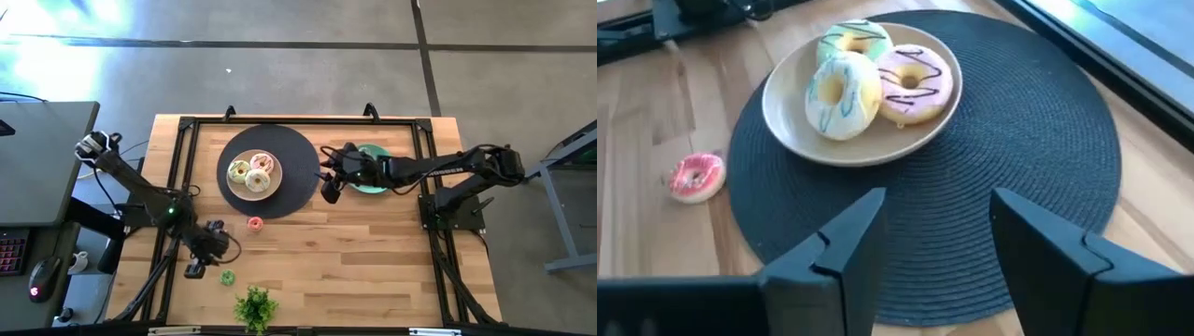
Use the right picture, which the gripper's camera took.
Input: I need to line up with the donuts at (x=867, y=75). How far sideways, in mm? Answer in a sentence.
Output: The lateral move that lines the hand up with the donuts at (x=867, y=75) is 49 mm to the left.
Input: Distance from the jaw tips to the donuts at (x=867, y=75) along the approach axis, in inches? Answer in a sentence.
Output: Along the tool axis, the donuts at (x=867, y=75) sits beyond the tool tip by 8.6 in.
